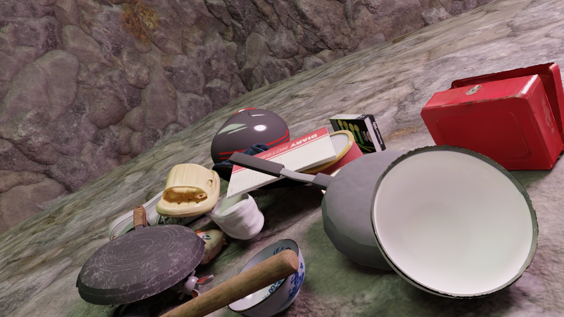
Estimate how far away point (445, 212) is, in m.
0.381
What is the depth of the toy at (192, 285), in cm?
63.2
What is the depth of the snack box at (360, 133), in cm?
90.5
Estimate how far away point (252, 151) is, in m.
0.874
